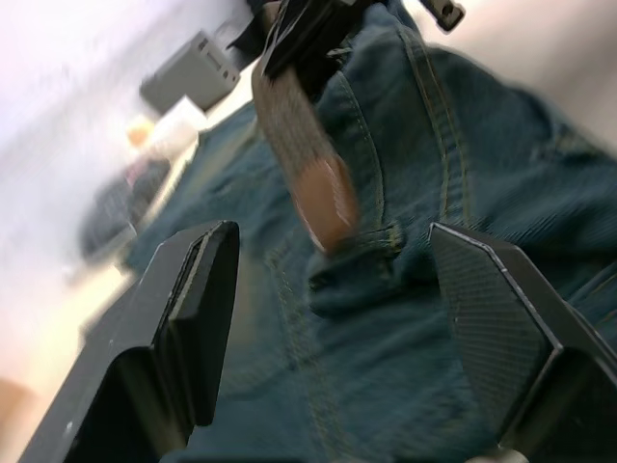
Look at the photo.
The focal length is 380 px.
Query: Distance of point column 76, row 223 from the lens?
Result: Approximately 59.9 centimeters.
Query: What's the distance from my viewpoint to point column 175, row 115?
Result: Approximately 67.6 centimeters.
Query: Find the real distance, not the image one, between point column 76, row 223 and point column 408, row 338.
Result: Approximately 61.0 centimeters.
